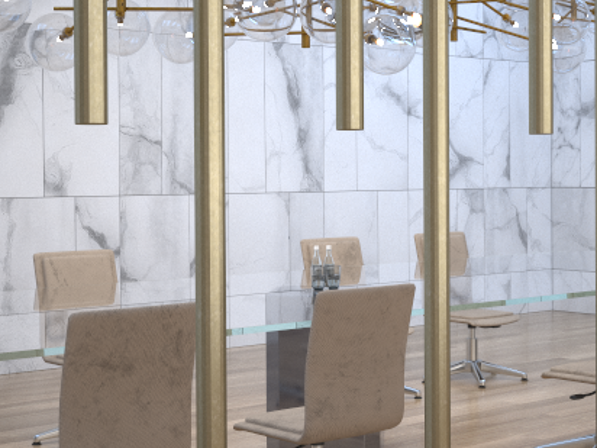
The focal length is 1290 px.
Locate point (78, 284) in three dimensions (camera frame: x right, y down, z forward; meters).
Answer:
(-1.20, 0.33, 7.17)

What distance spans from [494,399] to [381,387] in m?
3.18

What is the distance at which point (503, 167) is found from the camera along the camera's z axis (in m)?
12.5

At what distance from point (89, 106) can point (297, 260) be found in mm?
10009

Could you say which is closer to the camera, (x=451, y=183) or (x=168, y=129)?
(x=168, y=129)

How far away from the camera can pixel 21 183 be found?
9311mm

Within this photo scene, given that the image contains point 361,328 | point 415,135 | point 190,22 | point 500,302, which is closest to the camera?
point 361,328

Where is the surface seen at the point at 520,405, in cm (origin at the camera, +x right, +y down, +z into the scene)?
(135, 110, 778)

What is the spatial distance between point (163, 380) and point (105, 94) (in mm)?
3498

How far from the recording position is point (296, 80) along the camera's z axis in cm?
1083

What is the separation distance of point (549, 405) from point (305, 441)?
334 centimetres

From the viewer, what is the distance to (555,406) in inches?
304

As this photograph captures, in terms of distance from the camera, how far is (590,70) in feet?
40.9

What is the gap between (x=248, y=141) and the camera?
10540mm

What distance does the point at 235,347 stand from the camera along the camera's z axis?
10.5m

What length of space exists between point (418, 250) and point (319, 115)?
2541 mm

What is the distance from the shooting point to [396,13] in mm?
6200

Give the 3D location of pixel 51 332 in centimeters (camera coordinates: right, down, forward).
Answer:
(-92, 40, 486)

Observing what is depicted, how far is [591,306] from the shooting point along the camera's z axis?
12.6 m

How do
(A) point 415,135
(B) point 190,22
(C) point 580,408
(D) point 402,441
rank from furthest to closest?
(A) point 415,135, (C) point 580,408, (D) point 402,441, (B) point 190,22

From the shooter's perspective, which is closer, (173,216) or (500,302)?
(500,302)

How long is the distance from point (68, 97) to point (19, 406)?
2547mm

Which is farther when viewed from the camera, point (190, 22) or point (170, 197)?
point (170, 197)
